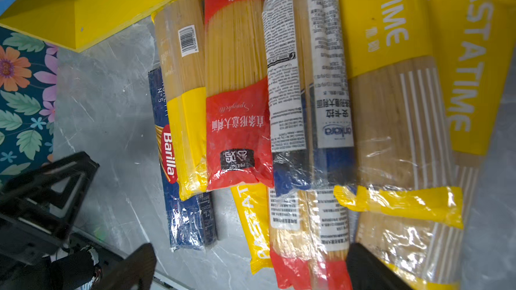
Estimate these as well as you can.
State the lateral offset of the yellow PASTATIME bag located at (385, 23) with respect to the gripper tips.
12.3 cm right, approximately.
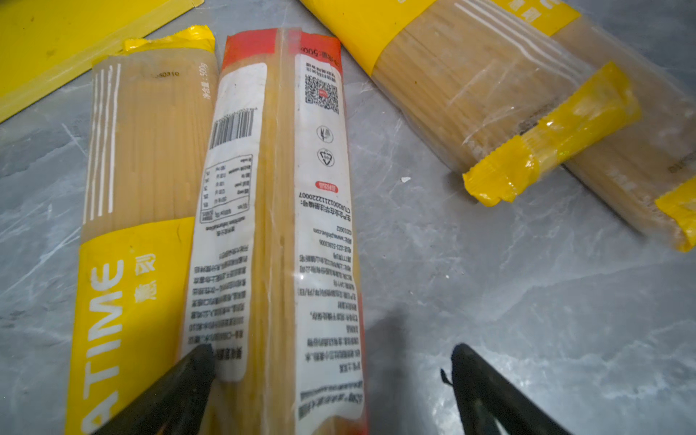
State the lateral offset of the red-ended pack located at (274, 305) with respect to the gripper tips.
2.2 cm left, approximately.
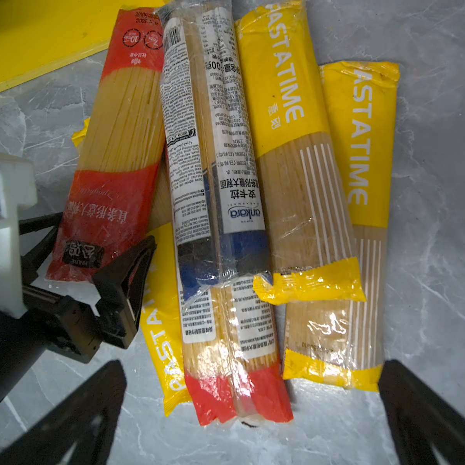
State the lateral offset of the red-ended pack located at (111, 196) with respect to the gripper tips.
12.6 cm left, approximately.
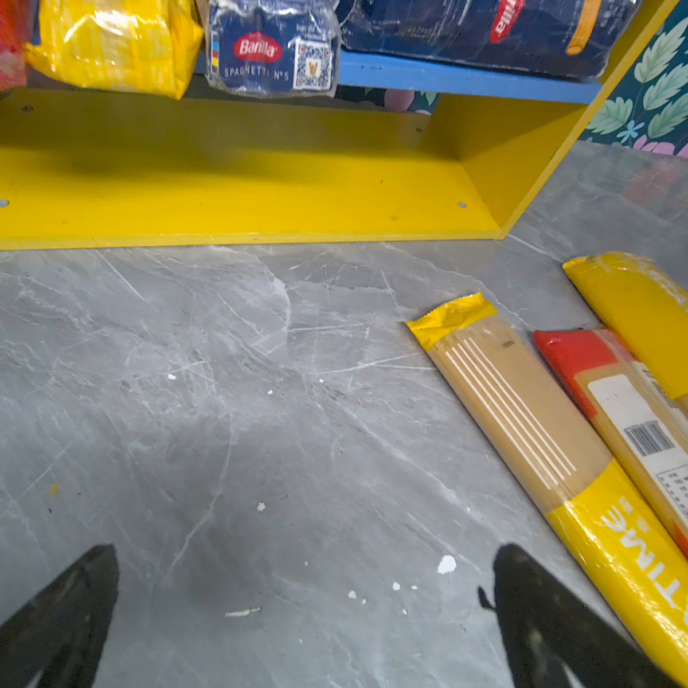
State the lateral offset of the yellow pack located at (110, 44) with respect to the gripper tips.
8.1 cm left, approximately.
